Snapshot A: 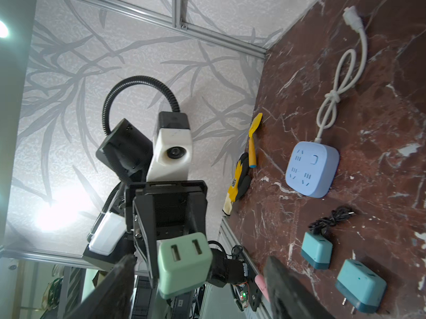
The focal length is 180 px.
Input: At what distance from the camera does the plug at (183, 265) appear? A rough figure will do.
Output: about 13 cm
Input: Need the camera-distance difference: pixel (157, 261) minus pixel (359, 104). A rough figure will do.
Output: about -19 cm
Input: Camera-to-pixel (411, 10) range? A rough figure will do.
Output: about 29 cm
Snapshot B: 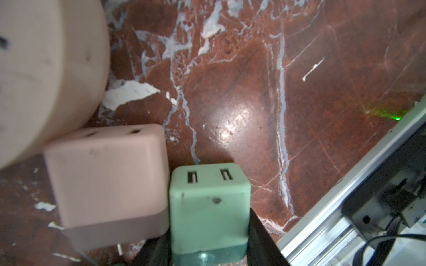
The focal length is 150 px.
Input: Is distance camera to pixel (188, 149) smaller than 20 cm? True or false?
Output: true
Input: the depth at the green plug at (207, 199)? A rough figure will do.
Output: about 7 cm
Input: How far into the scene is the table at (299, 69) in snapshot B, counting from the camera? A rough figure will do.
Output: about 9 cm
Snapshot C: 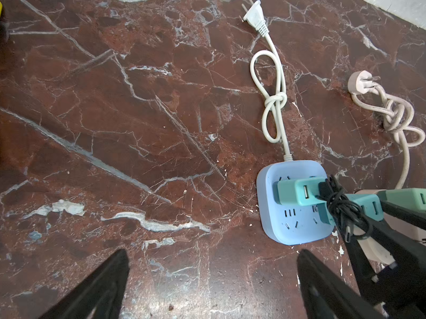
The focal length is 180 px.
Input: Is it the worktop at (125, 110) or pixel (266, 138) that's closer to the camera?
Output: the worktop at (125, 110)
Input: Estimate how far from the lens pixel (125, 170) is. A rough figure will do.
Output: about 22 cm
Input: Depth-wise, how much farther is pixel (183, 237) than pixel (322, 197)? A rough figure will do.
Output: about 4 cm
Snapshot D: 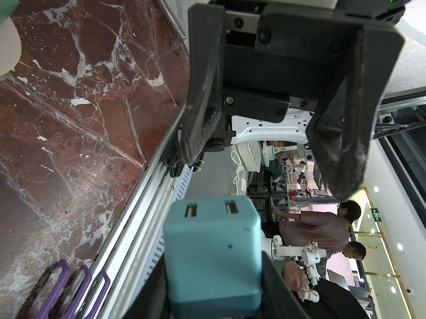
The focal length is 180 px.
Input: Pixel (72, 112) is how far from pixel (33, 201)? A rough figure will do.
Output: about 12 cm
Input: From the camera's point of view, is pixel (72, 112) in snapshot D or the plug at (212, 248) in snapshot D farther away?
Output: pixel (72, 112) in snapshot D
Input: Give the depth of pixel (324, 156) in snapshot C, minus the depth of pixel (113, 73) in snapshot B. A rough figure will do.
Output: 22 cm
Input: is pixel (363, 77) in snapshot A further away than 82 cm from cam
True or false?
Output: false
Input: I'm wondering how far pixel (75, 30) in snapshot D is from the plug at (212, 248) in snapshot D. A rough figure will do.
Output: about 37 cm
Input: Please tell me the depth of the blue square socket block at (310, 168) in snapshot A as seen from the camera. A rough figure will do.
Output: about 37 cm
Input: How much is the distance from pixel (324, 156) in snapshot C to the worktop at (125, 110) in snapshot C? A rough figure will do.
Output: about 31 cm
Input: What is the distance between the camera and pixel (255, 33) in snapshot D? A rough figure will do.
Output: about 11 cm
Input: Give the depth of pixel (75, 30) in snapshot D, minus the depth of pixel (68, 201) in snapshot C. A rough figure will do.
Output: 9 cm
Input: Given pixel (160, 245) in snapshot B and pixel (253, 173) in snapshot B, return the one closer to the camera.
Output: pixel (160, 245) in snapshot B
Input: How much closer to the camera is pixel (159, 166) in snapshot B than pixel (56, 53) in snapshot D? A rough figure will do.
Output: 20 cm
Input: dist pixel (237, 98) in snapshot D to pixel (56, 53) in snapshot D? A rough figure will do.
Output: about 28 cm
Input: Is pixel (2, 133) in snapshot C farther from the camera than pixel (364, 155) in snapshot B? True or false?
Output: true
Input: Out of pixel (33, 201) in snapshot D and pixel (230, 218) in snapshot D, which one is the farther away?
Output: pixel (33, 201) in snapshot D
